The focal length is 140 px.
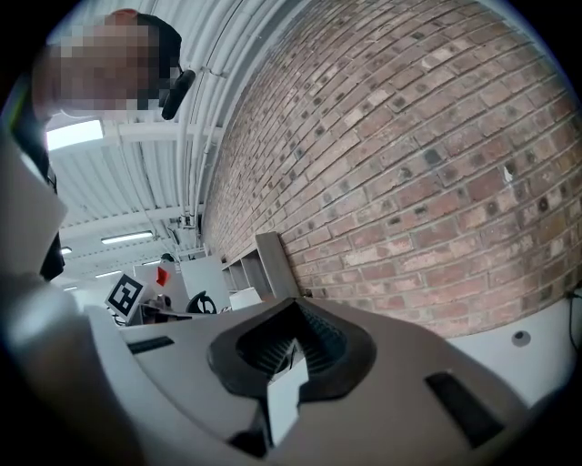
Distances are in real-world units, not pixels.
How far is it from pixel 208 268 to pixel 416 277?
1.838 metres

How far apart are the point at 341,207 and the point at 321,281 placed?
12.63 inches

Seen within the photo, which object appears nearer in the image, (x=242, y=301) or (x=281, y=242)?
(x=242, y=301)

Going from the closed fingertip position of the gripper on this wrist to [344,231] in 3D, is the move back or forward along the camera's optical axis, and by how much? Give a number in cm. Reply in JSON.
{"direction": "forward", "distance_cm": 34.9}

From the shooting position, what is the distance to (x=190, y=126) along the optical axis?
1.073m

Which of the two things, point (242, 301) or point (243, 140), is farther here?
point (243, 140)

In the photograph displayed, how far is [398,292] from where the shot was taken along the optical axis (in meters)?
0.343

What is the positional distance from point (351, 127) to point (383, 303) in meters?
0.582

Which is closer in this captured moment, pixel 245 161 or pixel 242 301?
pixel 242 301

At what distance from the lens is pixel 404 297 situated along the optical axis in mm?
331

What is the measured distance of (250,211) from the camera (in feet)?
3.073

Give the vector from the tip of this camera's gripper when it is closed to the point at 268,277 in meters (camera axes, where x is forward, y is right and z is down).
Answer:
(0.490, -0.108, 0.151)

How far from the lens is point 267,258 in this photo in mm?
628

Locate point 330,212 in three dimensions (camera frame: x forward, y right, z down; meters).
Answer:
(0.481, 0.129, -0.069)

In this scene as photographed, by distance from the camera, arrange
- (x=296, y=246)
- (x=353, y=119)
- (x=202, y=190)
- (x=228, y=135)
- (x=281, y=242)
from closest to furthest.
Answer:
(x=353, y=119) → (x=296, y=246) → (x=281, y=242) → (x=228, y=135) → (x=202, y=190)

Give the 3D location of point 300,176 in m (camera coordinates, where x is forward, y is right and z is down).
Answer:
(0.555, 0.026, -0.234)

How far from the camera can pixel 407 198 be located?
29.7 centimetres

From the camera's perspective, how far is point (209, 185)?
1.851 meters

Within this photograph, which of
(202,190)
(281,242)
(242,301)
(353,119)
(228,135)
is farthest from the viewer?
(202,190)

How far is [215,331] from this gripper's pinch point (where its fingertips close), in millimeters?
60

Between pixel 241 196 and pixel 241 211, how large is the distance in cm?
12.4

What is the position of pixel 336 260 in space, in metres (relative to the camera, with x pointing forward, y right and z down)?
(0.495, 0.158, 0.108)

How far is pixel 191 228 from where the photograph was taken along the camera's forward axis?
112.22 inches

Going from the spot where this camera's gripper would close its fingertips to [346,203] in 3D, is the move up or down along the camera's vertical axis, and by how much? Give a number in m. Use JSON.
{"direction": "up", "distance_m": 0.146}

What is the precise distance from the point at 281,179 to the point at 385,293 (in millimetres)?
632

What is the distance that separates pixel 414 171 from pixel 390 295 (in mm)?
367

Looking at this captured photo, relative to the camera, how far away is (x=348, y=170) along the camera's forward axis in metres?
0.403
